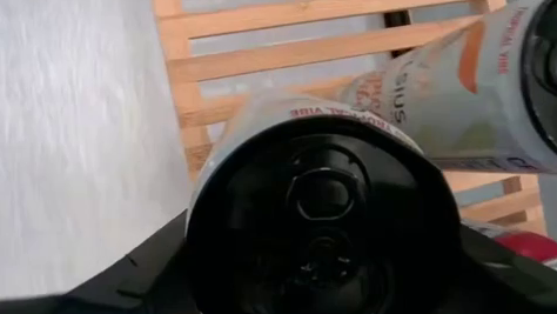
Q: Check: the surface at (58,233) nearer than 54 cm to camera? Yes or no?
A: yes
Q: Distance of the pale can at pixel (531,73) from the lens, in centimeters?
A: 10.4 cm
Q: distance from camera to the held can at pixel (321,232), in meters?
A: 0.081 m
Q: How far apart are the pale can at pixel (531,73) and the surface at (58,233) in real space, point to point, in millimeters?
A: 399 mm
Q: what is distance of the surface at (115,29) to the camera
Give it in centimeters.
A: 38.4 cm
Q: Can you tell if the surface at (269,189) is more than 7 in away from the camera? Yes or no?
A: no
